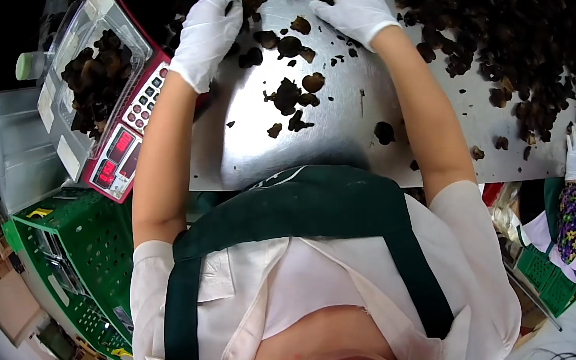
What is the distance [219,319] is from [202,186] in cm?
28.8

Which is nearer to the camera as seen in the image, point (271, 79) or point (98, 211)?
point (271, 79)

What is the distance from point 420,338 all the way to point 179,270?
0.208m

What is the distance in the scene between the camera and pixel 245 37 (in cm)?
32.2

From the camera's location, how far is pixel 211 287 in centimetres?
18.6

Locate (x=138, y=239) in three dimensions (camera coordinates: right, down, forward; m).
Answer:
(-0.195, 0.079, 0.259)

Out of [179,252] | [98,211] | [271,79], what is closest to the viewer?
[179,252]

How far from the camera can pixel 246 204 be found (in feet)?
0.819

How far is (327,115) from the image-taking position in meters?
0.356

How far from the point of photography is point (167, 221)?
11.22 inches

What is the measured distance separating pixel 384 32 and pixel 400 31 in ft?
0.074

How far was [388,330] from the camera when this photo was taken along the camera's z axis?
0.139 metres

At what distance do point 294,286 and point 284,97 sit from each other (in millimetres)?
271

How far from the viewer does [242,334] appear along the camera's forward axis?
5.70 inches

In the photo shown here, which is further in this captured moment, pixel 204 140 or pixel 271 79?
pixel 204 140

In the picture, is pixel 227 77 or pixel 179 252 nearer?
pixel 179 252

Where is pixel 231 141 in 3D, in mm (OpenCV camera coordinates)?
(-92, -64, 380)

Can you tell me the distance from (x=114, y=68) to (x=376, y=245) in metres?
0.356

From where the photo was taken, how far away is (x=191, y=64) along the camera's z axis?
224 millimetres

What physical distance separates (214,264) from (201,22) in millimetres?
259

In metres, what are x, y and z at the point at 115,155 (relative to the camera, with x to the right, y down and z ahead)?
(-0.300, -0.039, 0.330)

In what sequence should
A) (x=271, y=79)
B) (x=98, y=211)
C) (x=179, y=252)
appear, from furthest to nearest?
(x=98, y=211), (x=271, y=79), (x=179, y=252)

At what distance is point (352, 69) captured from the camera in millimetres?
327
